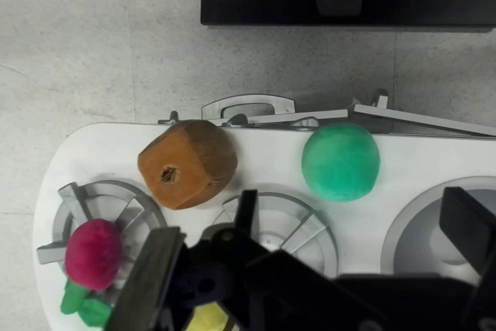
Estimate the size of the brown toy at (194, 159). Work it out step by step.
Physical size ≈ 8.2 cm
Edge pixels: (150, 189), (228, 137)
Size in the image = √((228 - 150)² + (189 - 137)²) = 94 px
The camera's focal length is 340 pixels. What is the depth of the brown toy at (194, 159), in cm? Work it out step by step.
Depth = focal length × physical size / size in the image = 340 × 8.2 / 94 = 29.7 cm
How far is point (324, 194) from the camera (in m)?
0.285
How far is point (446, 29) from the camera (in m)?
0.665
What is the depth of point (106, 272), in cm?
30.5
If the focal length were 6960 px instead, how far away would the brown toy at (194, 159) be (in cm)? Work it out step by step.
Depth = focal length × physical size / size in the image = 6960 × 8.2 / 94 = 607.1 cm
